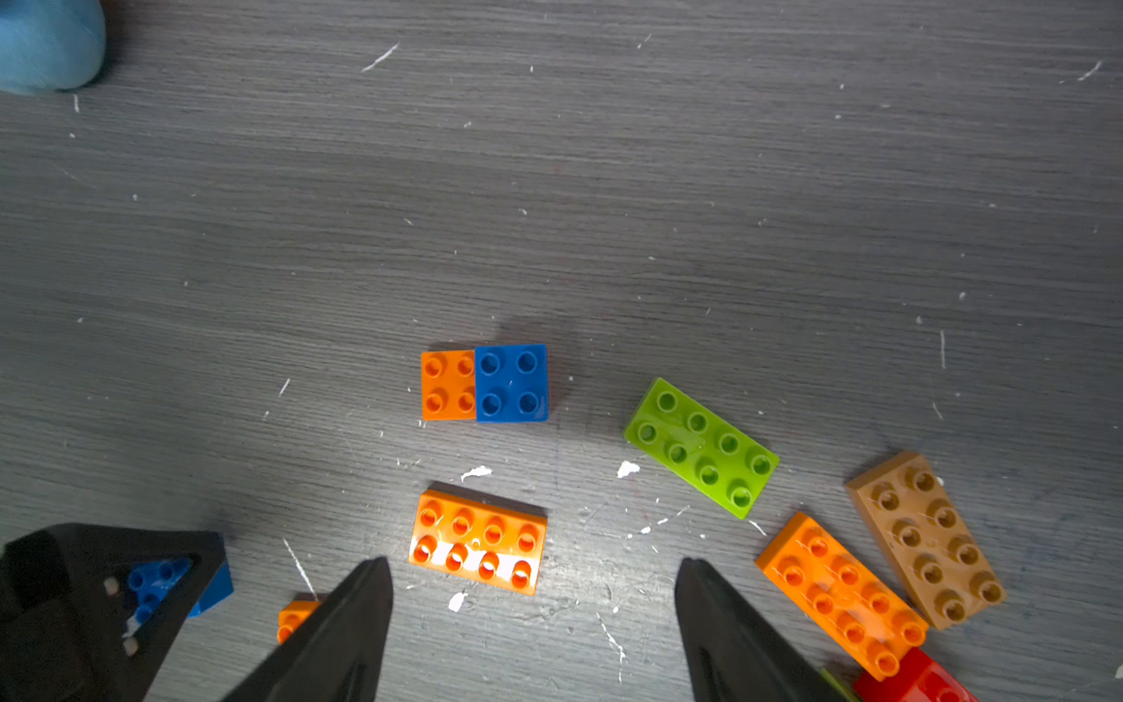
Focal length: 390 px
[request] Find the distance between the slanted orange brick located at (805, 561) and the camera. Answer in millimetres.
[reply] 171 mm
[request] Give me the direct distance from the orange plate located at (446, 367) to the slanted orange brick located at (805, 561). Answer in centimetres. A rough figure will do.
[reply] 18 cm
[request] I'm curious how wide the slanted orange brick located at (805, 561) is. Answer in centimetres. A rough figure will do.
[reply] 3 cm
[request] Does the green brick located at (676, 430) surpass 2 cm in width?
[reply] Yes
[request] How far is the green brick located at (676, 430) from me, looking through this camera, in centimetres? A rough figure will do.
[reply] 18 cm
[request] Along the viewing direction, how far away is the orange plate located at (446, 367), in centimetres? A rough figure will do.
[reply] 19 cm
